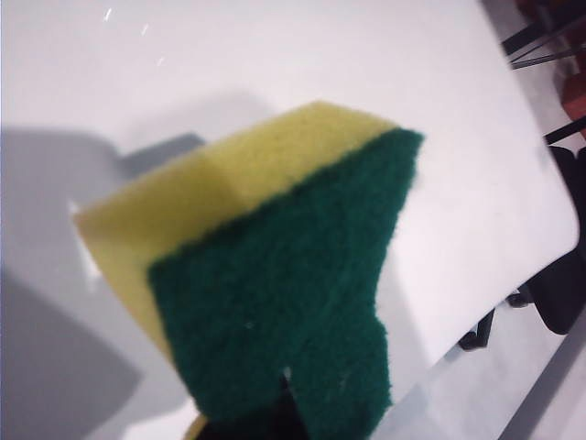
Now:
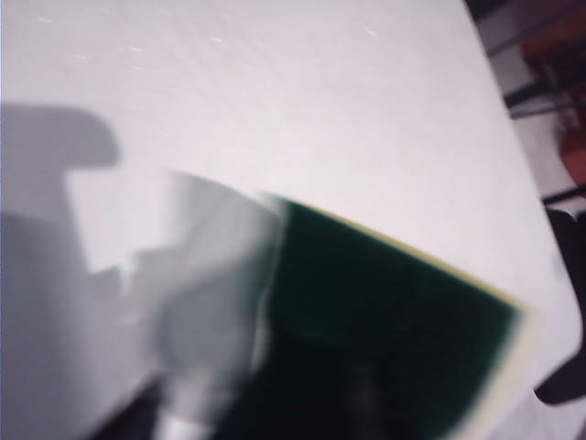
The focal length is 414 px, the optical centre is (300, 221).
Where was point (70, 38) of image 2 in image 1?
out of view
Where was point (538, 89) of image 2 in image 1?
[534, 33]
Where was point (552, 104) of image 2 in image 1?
[551, 53]
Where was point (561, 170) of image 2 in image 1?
[563, 116]
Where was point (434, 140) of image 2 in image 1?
[415, 40]
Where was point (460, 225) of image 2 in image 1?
[446, 122]
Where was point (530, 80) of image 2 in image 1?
[525, 26]
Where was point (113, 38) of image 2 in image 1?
out of view
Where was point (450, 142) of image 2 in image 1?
[431, 44]
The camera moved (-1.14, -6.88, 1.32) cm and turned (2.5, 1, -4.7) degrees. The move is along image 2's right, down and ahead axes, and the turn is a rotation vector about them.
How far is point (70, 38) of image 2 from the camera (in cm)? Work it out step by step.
Match in image 1: out of view, so can't triangulate
Depth by eye ≈ 20.7 cm
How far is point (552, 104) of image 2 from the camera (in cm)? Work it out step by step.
Match in image 1: (551, 53)
Lens distortion: small
Corrected for the turn = (551, 53) rotated by (-2.5, -1, 4.7) degrees = (549, 95)
Shift in y = 95 - 104 = -9 px, too small to triangulate
Depth by eye ≈ 262.3 cm
